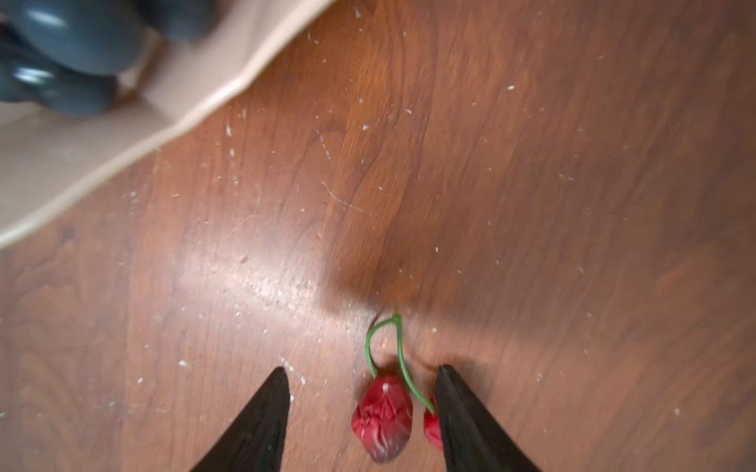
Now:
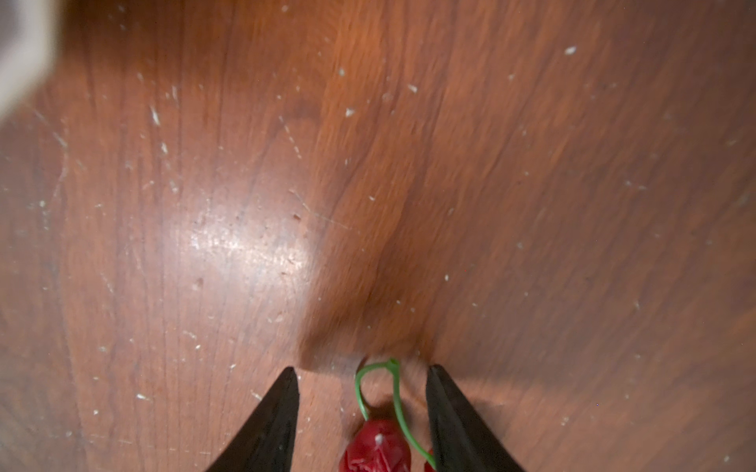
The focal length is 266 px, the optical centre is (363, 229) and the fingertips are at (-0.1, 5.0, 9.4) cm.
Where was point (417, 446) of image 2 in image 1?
[419, 395]
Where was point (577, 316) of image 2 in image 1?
[538, 280]
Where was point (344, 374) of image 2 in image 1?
[357, 337]
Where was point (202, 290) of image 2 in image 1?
[247, 263]
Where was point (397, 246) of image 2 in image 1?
[398, 224]
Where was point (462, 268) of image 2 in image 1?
[448, 241]
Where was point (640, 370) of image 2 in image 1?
[592, 327]
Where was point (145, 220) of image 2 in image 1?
[210, 206]
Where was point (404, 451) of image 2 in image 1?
[407, 399]
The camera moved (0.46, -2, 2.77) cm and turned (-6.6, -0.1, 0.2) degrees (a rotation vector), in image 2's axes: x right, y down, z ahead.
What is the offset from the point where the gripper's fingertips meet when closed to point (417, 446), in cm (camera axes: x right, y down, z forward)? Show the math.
Same point in image 1: (419, 395)
Lens distortion: small
Corrected for the turn = (419, 395) rotated by (6.6, 0.1, -0.2) degrees = (417, 355)
Shift in y = 355 − 446 = -91 px
Pixels from centre = 355 − 229 = 126 px
Depth = (focal length × move down − pixels from centre × move ahead) ÷ shift = (266 × (-2) − 126 × 2.77) ÷ (-91) = (-532 − 349.02) ÷ (-91) = -881.02 ÷ (-91) = 9.7 cm
Right of the camera ≈ 2.0 cm
Down from the camera ≈ 7.4 cm
Offset = (right, down, depth) − fingertips = (2.0, 7.4, 9.7) − (-0.1, 5.0, 9.4) = (2.1, 2.4, 0.3) cm
Between the fingers? no
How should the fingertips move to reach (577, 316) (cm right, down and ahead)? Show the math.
Same point in image 1: (538, 280)
Lens distortion: small
Corrected for the turn = (538, 280) rotated by (6.6, 0.1, -0.2) degrees = (536, 248)
Shift in y = 248 − 316 = -68 px
Pixels from centre = 248 − 229 = 19 px
Depth = (focal length × move down − pixels from centre × move ahead) ÷ shift = (266 × (-2) − 19 × 2.77) ÷ (-68) = (-532 − 52.63) ÷ (-68) = -584.63 ÷ (-68) = 8.6 cm
Right of the camera = (x − centre x) × depth ÷ focal length = (577 − 363) × 8.6 ÷ 266 = 6.9 cm
Down from the camera = (y − centre y) × depth ÷ focal length = (316 − 229) × 8.6 ÷ 266 = 2.8 cm
Offset = (right, down, depth) − fingertips = (6.9, 2.8, 8.6) − (-0.1, 5.0, 9.4) = (7.0, -2.2, -0.8) cm
Between the fingers? no
